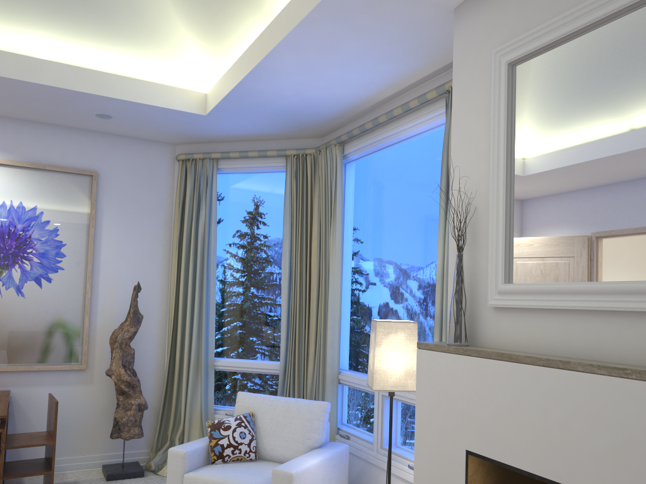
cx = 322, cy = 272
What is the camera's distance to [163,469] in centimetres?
402

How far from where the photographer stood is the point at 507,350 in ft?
6.36

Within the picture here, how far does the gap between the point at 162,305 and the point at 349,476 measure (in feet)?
6.40

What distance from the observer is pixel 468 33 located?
87.0 inches

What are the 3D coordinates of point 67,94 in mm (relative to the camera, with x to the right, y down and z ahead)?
(-1573, -1090, 3435)

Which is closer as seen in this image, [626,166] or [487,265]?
[626,166]

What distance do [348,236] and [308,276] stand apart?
0.44 m

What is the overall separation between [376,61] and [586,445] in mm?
2051

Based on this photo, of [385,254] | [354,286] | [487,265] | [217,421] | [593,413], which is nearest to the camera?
[593,413]

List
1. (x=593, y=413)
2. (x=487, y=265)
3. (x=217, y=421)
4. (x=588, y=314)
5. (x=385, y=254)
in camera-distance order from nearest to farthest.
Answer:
(x=593, y=413) → (x=588, y=314) → (x=487, y=265) → (x=217, y=421) → (x=385, y=254)

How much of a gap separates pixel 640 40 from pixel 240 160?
3.13m

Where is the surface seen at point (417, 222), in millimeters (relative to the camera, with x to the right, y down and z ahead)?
(542, -285, 3190)

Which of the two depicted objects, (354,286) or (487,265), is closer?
(487,265)

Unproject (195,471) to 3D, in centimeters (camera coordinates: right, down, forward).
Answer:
(-69, 107, 301)

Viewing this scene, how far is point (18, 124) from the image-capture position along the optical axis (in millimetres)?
3949

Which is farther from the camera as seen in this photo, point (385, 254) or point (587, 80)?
point (385, 254)

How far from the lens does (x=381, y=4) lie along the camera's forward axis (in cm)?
228

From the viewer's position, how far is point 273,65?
2.91 meters

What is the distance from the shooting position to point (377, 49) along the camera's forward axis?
2681 millimetres

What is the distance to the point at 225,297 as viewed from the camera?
435cm

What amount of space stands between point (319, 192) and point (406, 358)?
179 cm

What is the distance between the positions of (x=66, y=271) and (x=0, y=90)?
129cm

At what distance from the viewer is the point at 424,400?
216cm
